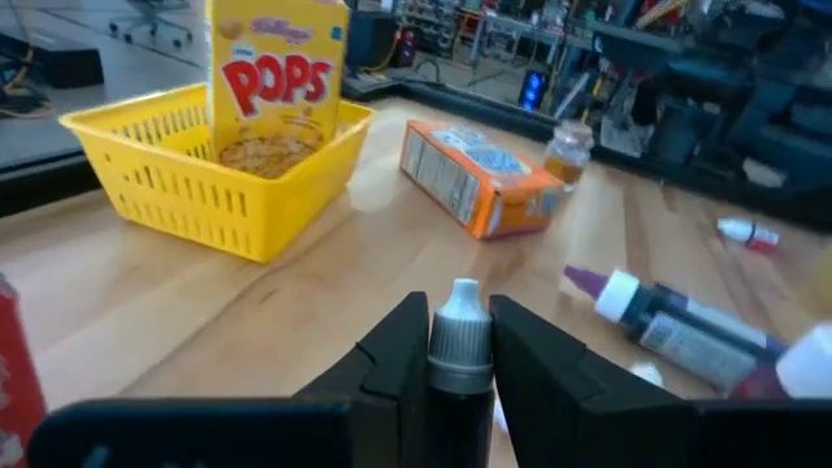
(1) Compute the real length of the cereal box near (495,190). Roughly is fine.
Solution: 5 inches
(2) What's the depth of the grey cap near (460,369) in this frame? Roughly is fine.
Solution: 4 inches
